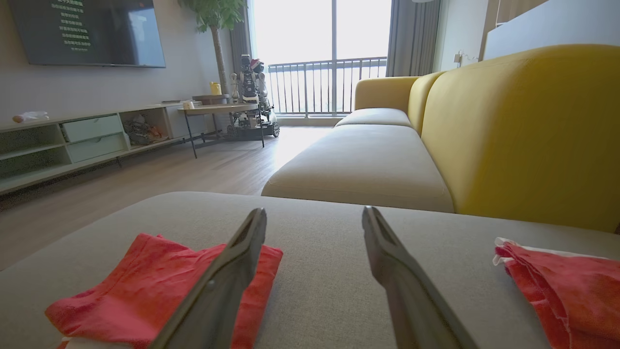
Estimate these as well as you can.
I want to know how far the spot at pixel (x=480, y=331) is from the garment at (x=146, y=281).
0.4 metres or so.

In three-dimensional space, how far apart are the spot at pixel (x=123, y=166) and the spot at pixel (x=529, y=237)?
I get 2.9 metres.

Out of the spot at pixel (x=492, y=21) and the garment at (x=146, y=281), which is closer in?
It looks like the garment at (x=146, y=281) is nearer.

